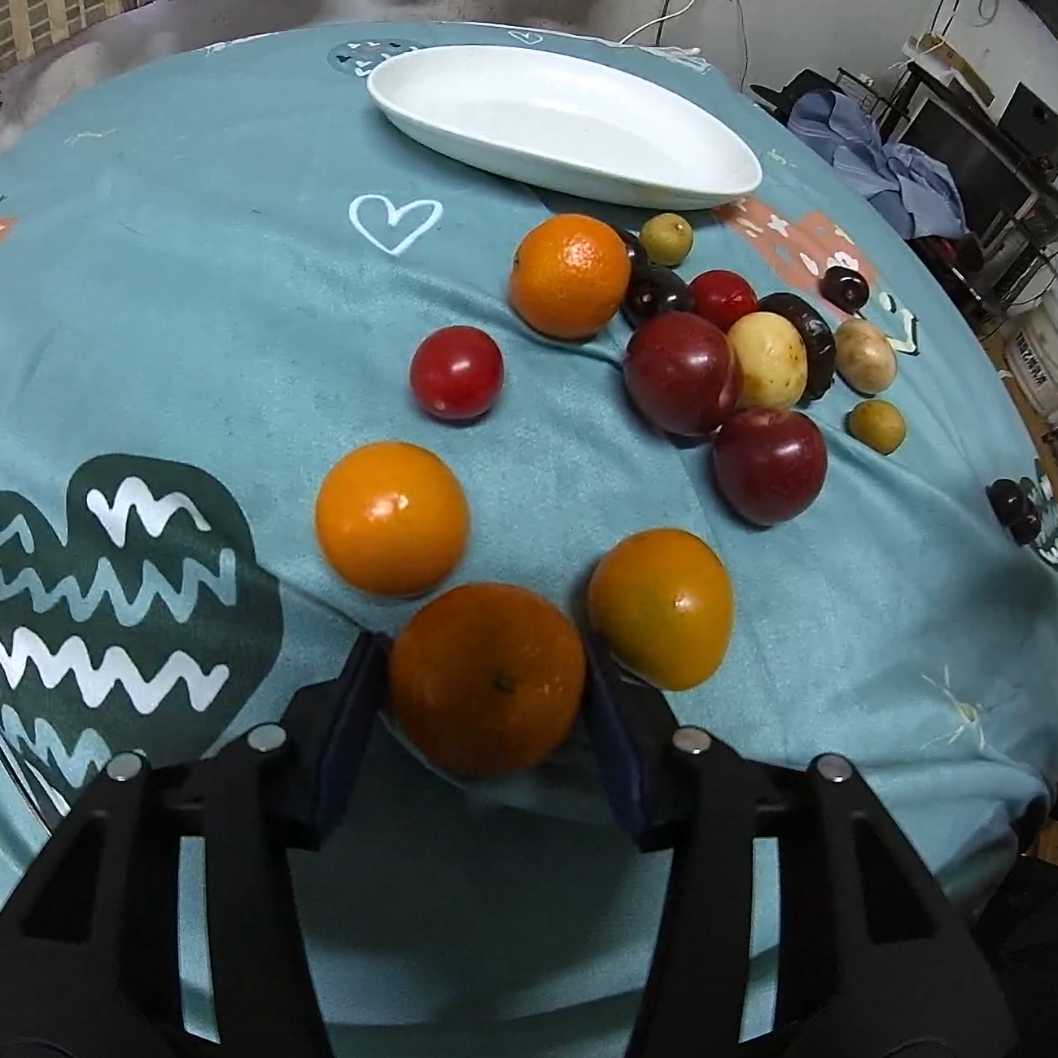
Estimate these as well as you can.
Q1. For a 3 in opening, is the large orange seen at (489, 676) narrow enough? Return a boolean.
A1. True

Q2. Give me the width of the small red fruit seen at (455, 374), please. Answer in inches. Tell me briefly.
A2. Something like 1.1 in.

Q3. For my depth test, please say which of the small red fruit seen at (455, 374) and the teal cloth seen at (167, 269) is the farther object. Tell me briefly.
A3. The teal cloth, it's more distant.

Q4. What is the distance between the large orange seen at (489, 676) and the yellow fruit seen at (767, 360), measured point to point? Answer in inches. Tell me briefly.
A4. Just about 5.6 in.

